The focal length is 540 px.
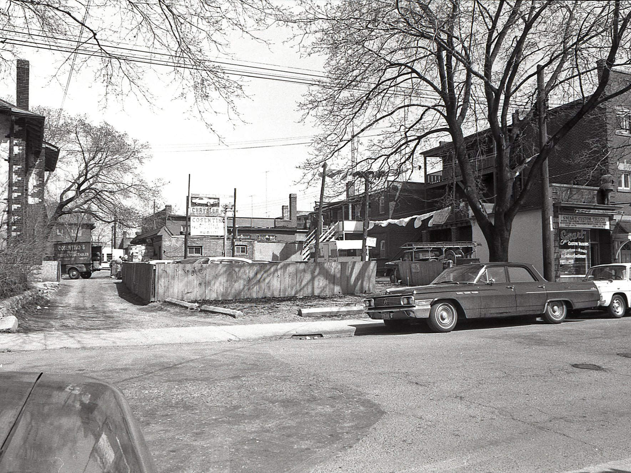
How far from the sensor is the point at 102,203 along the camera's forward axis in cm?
4433

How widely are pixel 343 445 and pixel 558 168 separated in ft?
104

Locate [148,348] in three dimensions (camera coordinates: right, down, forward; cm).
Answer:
(-308, 208, 990)

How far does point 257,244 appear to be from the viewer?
60077 mm

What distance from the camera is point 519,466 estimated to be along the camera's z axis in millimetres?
4117

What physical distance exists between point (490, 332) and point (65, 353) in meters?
8.48

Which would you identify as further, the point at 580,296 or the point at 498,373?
the point at 580,296

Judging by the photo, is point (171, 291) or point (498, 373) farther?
point (171, 291)

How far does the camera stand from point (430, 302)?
1176 cm

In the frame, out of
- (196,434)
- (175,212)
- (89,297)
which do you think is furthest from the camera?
(175,212)

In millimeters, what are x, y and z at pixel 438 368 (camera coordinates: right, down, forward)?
(1719, 1855, 7520)

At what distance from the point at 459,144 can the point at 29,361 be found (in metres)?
13.7

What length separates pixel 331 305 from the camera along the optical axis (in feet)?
58.4

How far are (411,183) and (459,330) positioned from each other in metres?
32.4

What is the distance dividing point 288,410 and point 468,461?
197 centimetres

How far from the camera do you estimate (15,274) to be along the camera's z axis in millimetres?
15930

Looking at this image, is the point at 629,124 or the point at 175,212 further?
the point at 175,212

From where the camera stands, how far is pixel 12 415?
170cm

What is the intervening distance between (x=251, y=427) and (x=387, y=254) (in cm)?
4101

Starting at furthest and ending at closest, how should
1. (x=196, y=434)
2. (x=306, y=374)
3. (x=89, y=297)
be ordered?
(x=89, y=297) > (x=306, y=374) > (x=196, y=434)

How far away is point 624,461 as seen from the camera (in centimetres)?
415

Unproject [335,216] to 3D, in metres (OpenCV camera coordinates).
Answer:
(2.06, -2.02, 54.69)

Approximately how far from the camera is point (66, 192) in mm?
43853
